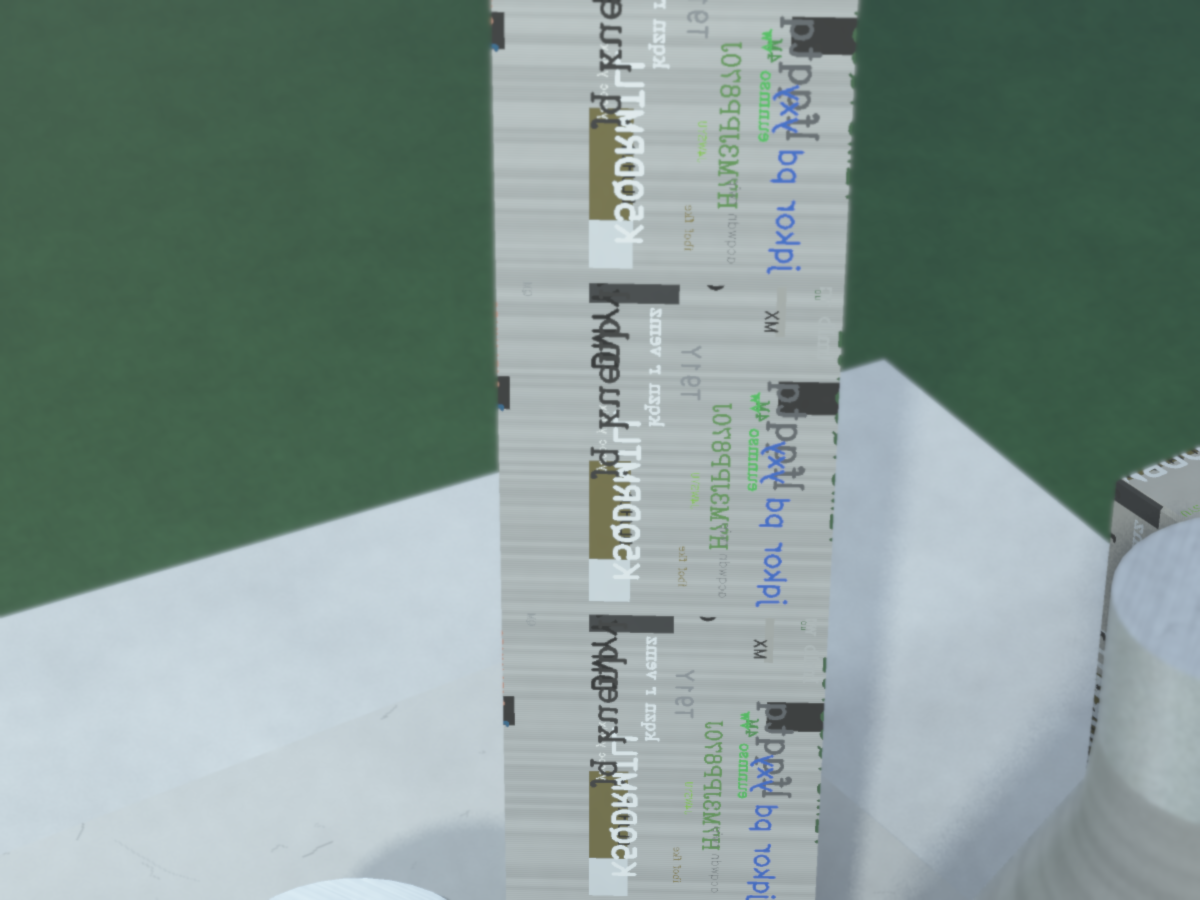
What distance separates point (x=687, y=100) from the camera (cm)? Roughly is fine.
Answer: 45
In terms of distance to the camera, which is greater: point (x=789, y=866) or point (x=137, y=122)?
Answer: point (x=137, y=122)
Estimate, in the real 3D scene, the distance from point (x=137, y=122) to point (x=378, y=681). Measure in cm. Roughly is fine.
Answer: 205
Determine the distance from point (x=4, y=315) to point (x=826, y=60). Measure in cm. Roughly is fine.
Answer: 214
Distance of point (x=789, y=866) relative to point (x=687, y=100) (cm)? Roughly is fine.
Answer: 14
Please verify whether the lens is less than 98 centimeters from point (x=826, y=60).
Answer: Yes.
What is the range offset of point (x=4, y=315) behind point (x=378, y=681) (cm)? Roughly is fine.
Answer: 171
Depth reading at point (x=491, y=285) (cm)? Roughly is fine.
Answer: 257
